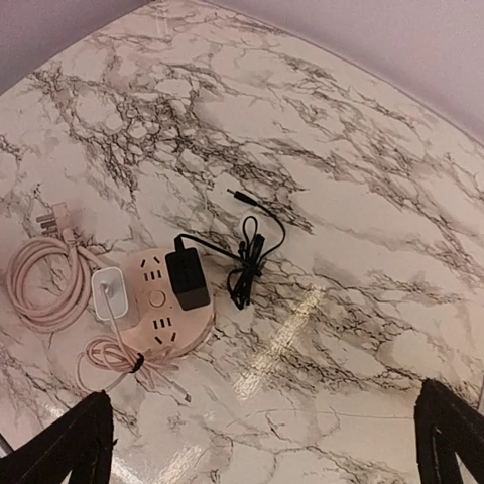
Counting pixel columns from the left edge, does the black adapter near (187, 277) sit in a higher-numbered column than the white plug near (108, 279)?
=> Yes.
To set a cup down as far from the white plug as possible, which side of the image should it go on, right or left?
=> Right.
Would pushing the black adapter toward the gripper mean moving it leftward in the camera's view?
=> No.
